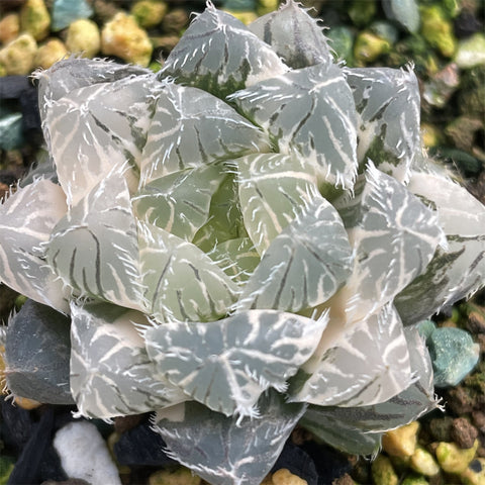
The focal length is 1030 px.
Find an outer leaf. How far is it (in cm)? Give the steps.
Pixel: (234, 357)
Endpoints: (158, 367), (317, 343)
Size in the image = √((317 - 158)² + (367 - 343)²) = 161 px
Real size ≈ 1.6 cm
Depth = focal length × real size / size in the image = 1030 × 1.6 / 161 = 10.2 cm
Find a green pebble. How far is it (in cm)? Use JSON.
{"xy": [452, 355], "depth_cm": 13.6}
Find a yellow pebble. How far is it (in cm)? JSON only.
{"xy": [455, 457], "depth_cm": 13.4}
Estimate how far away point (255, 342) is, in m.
0.102
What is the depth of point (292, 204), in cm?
10.8
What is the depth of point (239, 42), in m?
0.111
